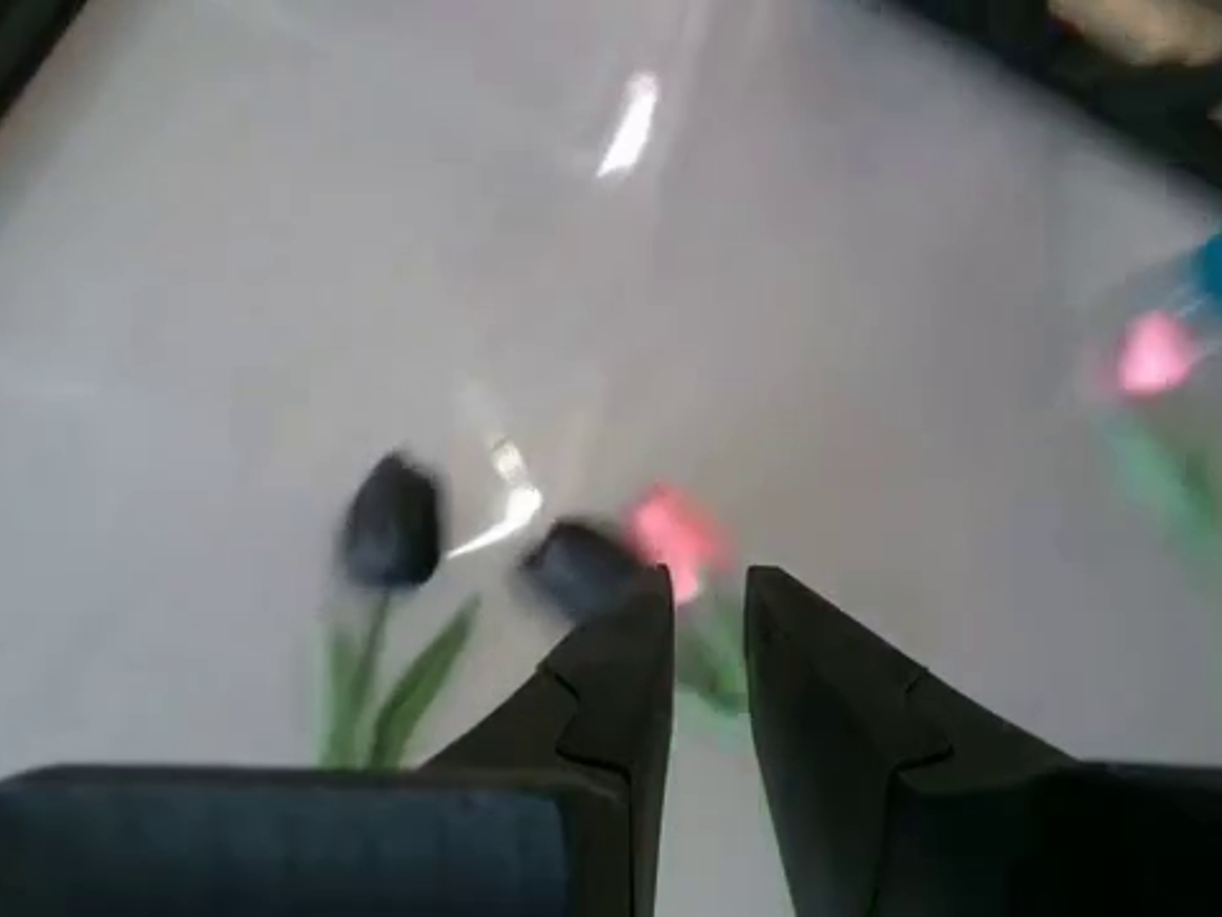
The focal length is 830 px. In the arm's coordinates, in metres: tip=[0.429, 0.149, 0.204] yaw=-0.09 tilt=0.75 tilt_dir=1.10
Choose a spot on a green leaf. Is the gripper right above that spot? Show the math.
Green leaf: at (413, 696)
Going straight down, the gripper lands at: (482, 705)
Offset right in the picture ≈ -0.024 m
Offset up in the picture ≈ 0.003 m
Picture right, in the arm's axes = (cos(yaw), sin(yaw)) = (cos(-0.09), sin(-0.09)) = (0.996, -0.090)
Picture up, in the arm's axes = (-sin(yaw), cos(yaw)) = (0.090, 0.996)
Move = offset right × picture right + offset up × picture up = -0.024 × (0.996, -0.090) + 0.003 × (0.090, 0.996) = (-0.024, 0.005) m
New position = tip + move = (0.429, 0.149) + (-0.024, 0.005) = (0.405, 0.154) m
Distance to move = √((-0.024)² + 0.005²) = 0.025 m
Lined up (within 0.02 m)? 0.025 ≥ 0.02, so no
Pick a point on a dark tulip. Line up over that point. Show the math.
Dark tulip: at (390, 526)
Going straight down, the gripper lands at: (482, 705)
Offset right in the picture ≈ -0.039 m
Offset up in the picture ≈ 0.056 m
Picture right, in the arm's axes = (cos(yaw), sin(yaw)) = (cos(-0.09), sin(-0.09)) = (0.996, -0.090)
Picture up, in the arm's axes = (-sin(yaw), cos(yaw)) = (0.090, 0.996)
Move = offset right × picture right + offset up × picture up = -0.039 × (0.996, -0.090) + 0.056 × (0.090, 0.996) = (-0.034, 0.059) m
New position = tip + move = (0.429, 0.149) + (-0.034, 0.059) = (0.395, 0.208) m
Distance to move = √((-0.034)² + 0.059²) = 0.068 m
Lined up before moving (within 0.02 m)? 0.068 ≥ 0.02, so no
